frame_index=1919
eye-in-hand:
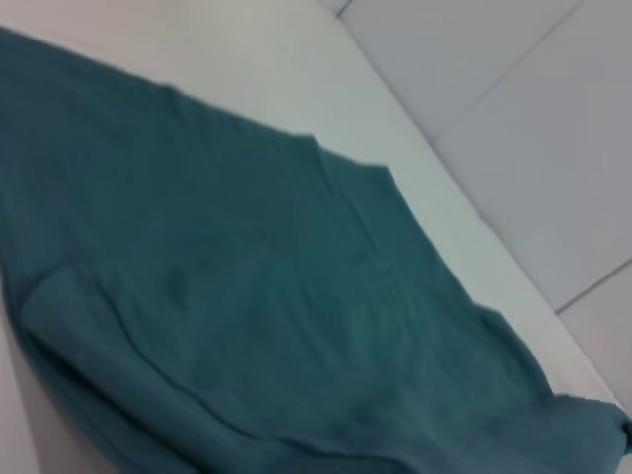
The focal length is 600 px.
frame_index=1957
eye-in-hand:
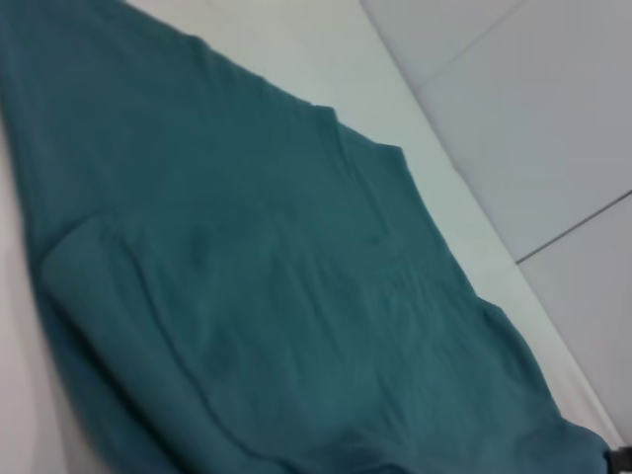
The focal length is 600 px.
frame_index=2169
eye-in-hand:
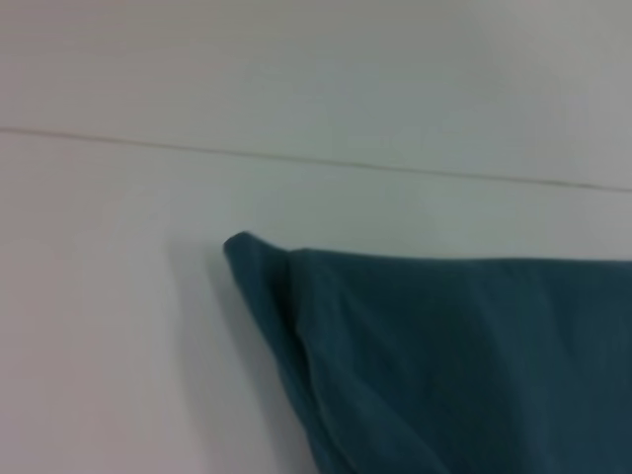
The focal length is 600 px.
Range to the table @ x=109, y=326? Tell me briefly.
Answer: Depth: 9.1 in.
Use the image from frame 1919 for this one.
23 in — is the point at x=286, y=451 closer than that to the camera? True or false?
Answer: true
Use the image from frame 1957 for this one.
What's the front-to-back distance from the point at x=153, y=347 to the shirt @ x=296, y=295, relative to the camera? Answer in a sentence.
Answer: The shirt @ x=296, y=295 is farther by 4.5 in.
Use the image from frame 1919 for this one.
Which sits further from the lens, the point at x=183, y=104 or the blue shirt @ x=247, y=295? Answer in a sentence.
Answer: The farther one is the point at x=183, y=104.
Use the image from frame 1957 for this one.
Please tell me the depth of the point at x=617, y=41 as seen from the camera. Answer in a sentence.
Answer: The point at x=617, y=41 sits about 36.9 in away.
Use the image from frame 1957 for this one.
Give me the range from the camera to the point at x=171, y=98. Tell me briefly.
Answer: Approximately 15.5 in.
